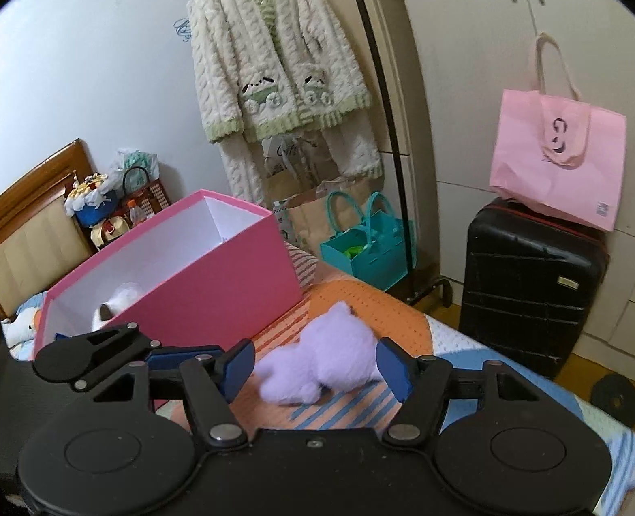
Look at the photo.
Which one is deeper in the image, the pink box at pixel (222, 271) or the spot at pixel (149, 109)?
spot at pixel (149, 109)
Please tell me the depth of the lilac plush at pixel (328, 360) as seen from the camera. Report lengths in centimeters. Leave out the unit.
22.3
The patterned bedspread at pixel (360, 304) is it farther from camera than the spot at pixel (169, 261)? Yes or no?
no
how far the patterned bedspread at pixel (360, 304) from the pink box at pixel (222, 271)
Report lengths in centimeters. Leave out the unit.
14.1
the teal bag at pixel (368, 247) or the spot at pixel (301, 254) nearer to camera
spot at pixel (301, 254)
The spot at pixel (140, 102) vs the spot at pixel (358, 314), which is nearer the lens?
spot at pixel (358, 314)
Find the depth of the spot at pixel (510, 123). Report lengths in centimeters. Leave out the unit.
53.1
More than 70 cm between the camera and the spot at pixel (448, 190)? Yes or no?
yes
